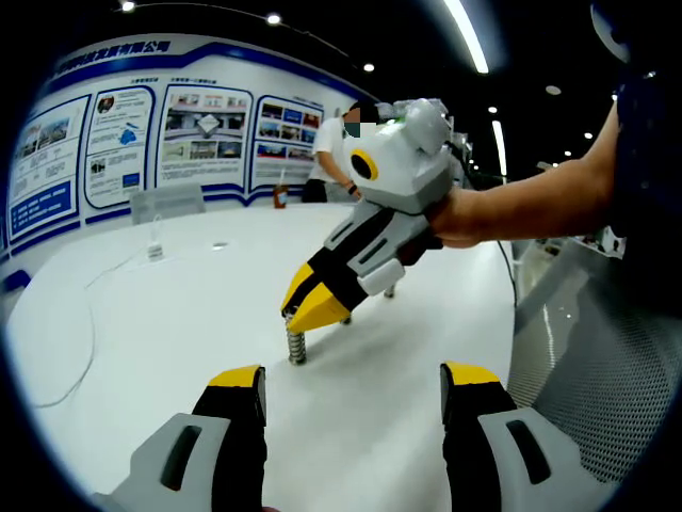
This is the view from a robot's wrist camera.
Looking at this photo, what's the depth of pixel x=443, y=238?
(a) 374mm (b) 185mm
b
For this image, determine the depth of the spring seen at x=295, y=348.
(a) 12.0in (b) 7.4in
b
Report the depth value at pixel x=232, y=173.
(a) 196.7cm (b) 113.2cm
a
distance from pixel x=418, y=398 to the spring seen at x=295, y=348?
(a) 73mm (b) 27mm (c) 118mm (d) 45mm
c
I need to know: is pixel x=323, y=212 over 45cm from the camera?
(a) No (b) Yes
b
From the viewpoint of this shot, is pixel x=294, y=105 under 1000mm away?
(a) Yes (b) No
b
